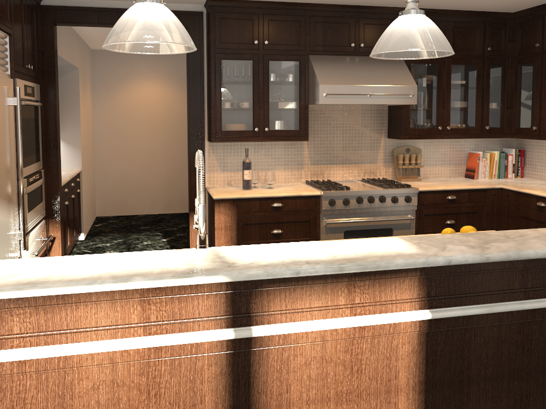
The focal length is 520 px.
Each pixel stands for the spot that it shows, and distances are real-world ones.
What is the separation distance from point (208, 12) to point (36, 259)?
328 cm

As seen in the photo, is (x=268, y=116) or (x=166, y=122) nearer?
(x=268, y=116)

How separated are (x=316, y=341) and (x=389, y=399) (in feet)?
1.16

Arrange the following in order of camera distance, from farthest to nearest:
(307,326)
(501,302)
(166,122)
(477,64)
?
(166,122) → (477,64) → (501,302) → (307,326)

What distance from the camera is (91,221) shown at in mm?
7451

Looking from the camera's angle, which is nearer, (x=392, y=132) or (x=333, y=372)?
(x=333, y=372)

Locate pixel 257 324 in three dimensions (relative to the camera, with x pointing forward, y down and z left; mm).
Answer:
(1696, 381, 51)

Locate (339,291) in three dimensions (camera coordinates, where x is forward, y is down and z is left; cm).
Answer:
(175, 29, -22)

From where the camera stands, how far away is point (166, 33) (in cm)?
162

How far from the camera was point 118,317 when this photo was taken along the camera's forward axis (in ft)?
5.25

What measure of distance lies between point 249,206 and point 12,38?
86.1 inches

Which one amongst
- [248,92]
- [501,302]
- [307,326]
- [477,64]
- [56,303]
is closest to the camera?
[56,303]

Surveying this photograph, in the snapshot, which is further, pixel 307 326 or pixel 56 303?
pixel 307 326

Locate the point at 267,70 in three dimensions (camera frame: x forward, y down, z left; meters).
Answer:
(4.56, -1.21, 0.05)

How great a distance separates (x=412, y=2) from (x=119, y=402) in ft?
5.63

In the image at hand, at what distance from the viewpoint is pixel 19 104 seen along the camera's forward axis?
3432 mm

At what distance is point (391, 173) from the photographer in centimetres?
533

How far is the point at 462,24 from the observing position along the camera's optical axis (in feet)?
16.1

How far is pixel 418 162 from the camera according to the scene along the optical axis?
5241mm

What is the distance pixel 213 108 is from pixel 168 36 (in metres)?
2.91

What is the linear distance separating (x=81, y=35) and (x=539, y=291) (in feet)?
19.9

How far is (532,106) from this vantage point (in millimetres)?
4898

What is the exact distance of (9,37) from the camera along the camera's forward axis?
340 centimetres
